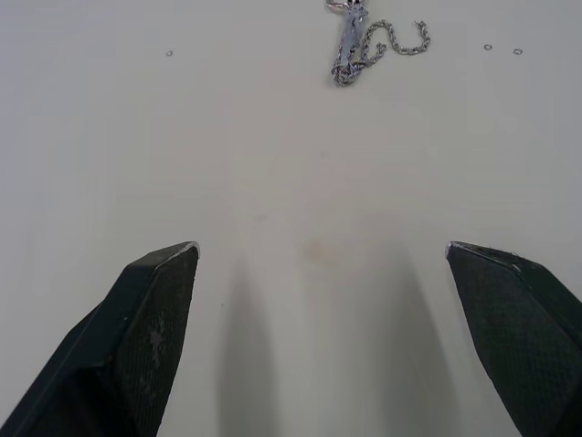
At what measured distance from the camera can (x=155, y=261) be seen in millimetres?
80

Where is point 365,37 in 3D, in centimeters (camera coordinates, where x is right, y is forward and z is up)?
(3.5, 16.9, 8.5)

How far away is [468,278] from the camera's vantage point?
0.088 m

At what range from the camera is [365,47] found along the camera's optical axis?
16.6 cm

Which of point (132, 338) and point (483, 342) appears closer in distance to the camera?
point (132, 338)

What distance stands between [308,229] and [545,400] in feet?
0.275

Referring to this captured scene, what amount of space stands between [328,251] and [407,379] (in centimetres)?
4.7

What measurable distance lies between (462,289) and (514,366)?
2.3 cm

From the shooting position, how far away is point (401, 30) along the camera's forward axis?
0.167 meters

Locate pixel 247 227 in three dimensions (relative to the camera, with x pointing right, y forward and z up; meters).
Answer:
(-0.017, 0.136, -0.003)

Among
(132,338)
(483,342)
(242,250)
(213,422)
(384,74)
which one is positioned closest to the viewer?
(132,338)

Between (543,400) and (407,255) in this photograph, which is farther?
(407,255)

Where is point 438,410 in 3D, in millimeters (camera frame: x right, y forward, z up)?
(41, 100, -54)

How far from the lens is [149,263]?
77 millimetres

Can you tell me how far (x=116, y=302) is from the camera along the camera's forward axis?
0.215 feet

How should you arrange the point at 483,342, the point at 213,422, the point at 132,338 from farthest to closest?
the point at 213,422, the point at 483,342, the point at 132,338

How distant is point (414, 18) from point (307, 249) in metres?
0.125

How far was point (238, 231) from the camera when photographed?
13.6cm

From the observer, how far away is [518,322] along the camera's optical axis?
0.069m

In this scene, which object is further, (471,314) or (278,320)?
(278,320)

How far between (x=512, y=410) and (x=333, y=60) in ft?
0.487

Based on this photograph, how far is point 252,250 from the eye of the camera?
0.431ft

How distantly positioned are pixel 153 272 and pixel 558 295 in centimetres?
7.8
